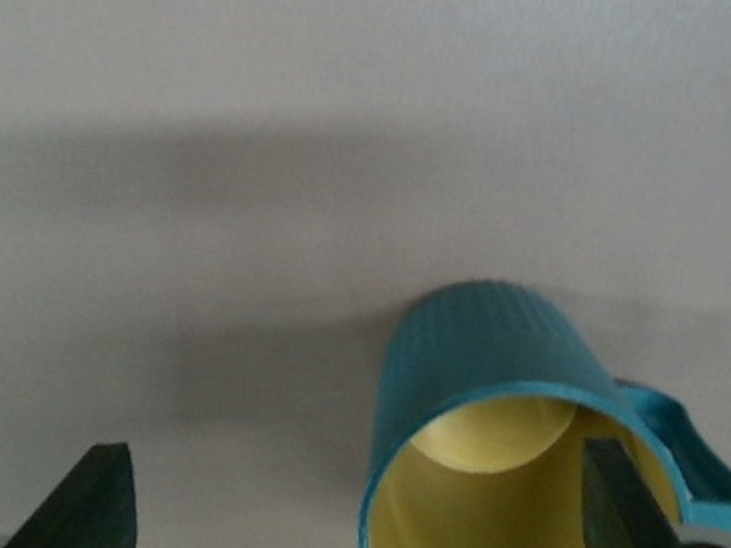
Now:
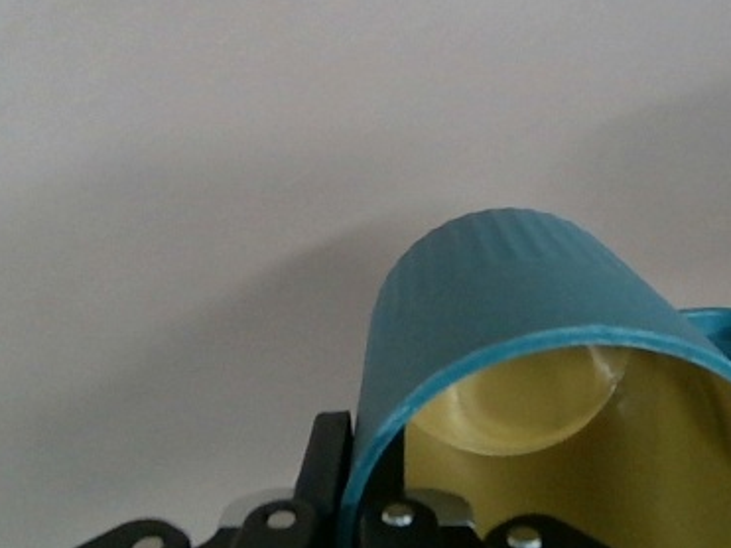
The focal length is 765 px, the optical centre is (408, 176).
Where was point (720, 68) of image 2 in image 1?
[24, 383]
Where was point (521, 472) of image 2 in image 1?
moved
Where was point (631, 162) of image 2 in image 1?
out of view
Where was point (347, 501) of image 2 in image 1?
on the gripper
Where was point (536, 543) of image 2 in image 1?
on the gripper
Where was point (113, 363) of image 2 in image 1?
out of view
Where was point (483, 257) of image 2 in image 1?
moved
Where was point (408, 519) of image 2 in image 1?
on the gripper
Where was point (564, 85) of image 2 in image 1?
out of view
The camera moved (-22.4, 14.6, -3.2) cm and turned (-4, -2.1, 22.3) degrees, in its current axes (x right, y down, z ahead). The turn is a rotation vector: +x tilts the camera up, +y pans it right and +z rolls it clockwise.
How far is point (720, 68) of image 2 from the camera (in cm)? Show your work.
In image 1: (24, 383)
Lens distortion: small
Without the rotation = (24, 383) rotated by (4, 2.1, -22.3) degrees = (158, 444)
Shift in x = 158 - 720 = -562 px
Pixels from centre = 158 - 408 = -250 px
Depth = (focal length × move right - pixels from centre × move ahead) / shift = (765 × (-22.4) - (-250) × (-3.2)) / (-562) = (-17136 - 800) / (-562) = -17936 / (-562) = 31.9 cm
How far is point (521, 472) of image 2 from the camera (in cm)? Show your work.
In image 1: it moved, so can't triangulate
Estimated depth ≈ 20.3 cm
